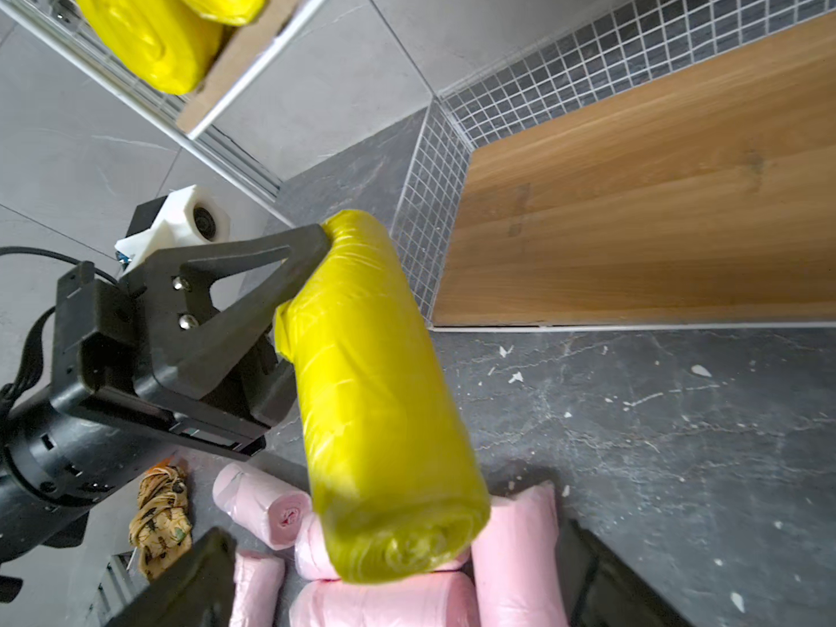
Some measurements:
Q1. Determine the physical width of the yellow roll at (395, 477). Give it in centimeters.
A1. 4.6 centimeters or so.

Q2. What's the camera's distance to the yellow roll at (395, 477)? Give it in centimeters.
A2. Looks like 10.2 centimeters.

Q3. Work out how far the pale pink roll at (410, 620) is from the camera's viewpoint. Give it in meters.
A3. The pale pink roll at (410, 620) sits about 0.233 meters away.

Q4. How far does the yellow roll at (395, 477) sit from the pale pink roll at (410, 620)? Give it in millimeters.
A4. I'd say 185 millimeters.

